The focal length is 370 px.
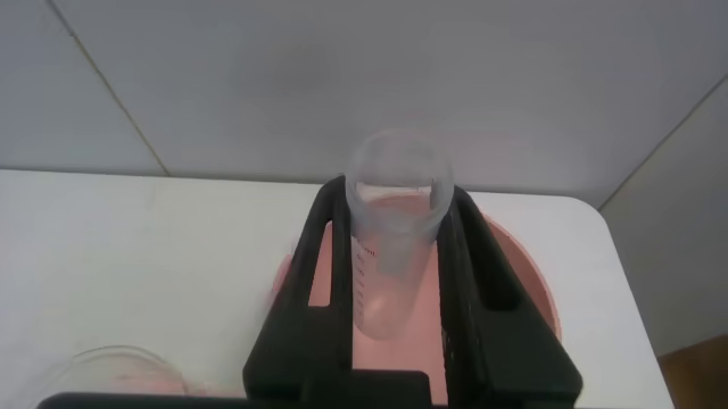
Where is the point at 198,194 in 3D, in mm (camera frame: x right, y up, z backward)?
(-144, 12, -325)

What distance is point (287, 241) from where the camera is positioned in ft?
0.975

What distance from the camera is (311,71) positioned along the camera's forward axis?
0.240 metres

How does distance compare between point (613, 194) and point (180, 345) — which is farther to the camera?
point (613, 194)

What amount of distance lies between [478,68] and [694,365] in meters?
0.961

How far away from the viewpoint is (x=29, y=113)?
0.286m

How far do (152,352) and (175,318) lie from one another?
0.025m

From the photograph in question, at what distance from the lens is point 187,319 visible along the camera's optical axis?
0.858 feet

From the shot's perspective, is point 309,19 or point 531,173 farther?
point 531,173

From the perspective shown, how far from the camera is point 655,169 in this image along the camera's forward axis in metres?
0.293

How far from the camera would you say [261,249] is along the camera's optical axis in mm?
293

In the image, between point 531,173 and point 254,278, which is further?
point 531,173

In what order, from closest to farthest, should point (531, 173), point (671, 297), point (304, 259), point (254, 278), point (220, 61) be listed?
1. point (304, 259)
2. point (220, 61)
3. point (254, 278)
4. point (531, 173)
5. point (671, 297)

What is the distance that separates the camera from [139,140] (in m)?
0.304

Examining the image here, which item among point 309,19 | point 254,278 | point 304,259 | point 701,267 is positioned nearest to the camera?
point 304,259

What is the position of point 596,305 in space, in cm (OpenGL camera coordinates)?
(17.0, -7.0, -26.5)

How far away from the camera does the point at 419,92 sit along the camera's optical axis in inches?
9.78

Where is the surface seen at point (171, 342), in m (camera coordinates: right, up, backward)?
(-0.131, -0.092, -0.252)

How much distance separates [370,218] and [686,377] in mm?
1100

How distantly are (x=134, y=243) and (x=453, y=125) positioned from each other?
10.55 inches

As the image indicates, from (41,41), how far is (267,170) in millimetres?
170

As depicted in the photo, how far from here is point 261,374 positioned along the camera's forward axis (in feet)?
0.220

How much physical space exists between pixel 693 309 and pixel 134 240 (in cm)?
73.1
